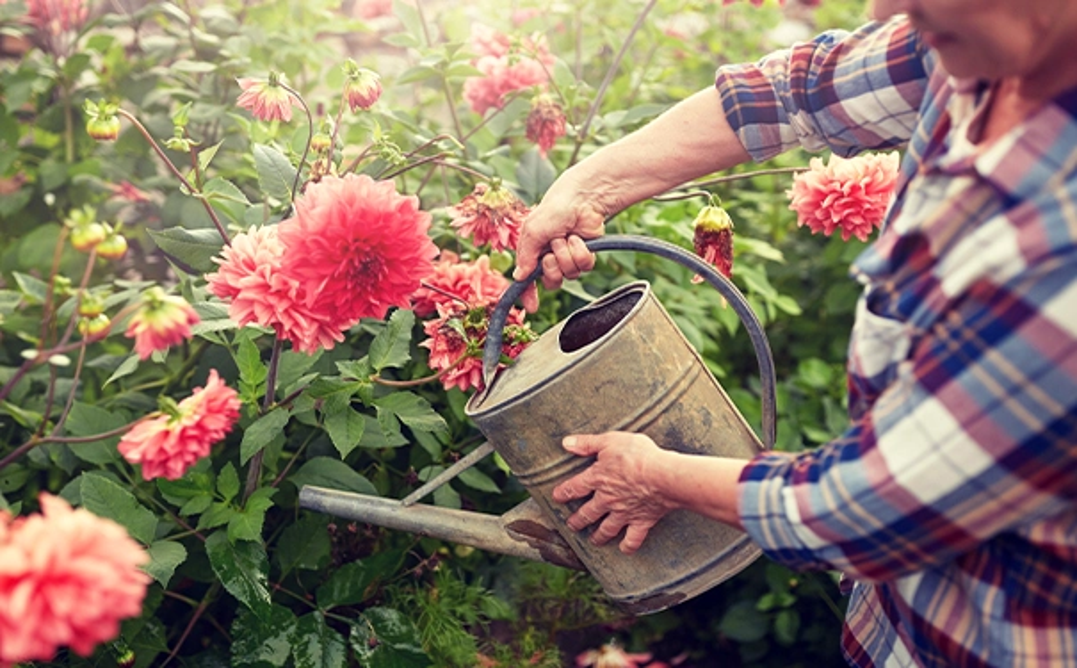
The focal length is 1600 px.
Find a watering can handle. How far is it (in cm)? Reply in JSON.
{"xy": [675, 257], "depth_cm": 121.6}
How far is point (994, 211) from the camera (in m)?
0.971
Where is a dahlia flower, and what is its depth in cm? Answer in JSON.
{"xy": [356, 248], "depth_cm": 117.3}
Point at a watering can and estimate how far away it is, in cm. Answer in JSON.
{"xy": [595, 396], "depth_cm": 117.3}
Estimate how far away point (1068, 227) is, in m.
0.936
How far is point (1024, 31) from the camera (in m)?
0.941
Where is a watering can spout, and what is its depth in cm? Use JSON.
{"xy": [453, 522], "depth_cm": 128.1}
